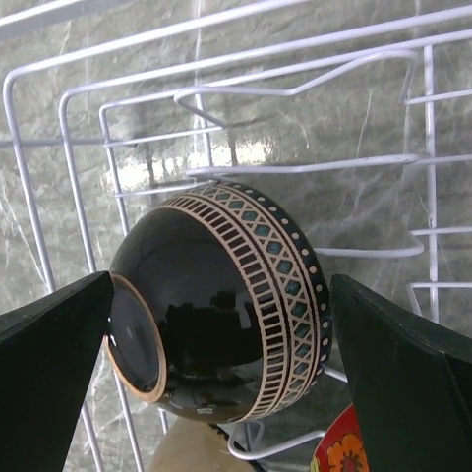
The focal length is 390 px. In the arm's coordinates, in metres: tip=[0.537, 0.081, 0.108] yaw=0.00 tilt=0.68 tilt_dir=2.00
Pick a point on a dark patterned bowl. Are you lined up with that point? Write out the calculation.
Dark patterned bowl: at (219, 338)
Spot straight below the gripper: (218, 281)
Offset right in the picture ≈ 0.007 m
Offset up in the picture ≈ -0.014 m
Picture right, in the arm's axes = (cos(yaw), sin(yaw)) = (cos(0.00), sin(0.00)) = (1.000, 0.000)
Picture up, in the arm's axes = (-sin(yaw), cos(yaw)) = (0.000, 1.000)
Move = offset right * picture right + offset up * picture up = 0.007 * (1.000, 0.000) + (-0.014) * (0.000, 1.000) = (0.007, -0.014) m
Target = tip + move = (0.537, 0.081) + (0.007, -0.014) = (0.544, 0.067) m
Distance to move = sqrt(0.007^2 + (-0.014)^2) = 0.016 m
Lined up (within 0.02 m)? 0.016 < 0.02, so yes
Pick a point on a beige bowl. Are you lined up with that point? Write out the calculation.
Beige bowl: at (193, 446)
Spot straight below the gripper: (218, 281)
Offset right in the picture ≈ -0.018 m
Offset up in the picture ≈ -0.092 m
Picture right, in the arm's axes = (cos(yaw), sin(yaw)) = (cos(0.00), sin(0.00)) = (1.000, 0.000)
Picture up, in the arm's axes = (-sin(yaw), cos(yaw)) = (0.000, 1.000)
Move = offset right * picture right + offset up * picture up = -0.018 * (1.000, 0.000) + (-0.092) * (0.000, 1.000) = (-0.018, -0.092) m
Target = tip + move = (0.537, 0.081) + (-0.018, -0.092) = (0.519, -0.011) m
Distance to move = sqrt((-0.018)^2 + (-0.092)^2) = 0.094 m
Lined up (within 0.02 m)? 0.094 >= 0.02, so no
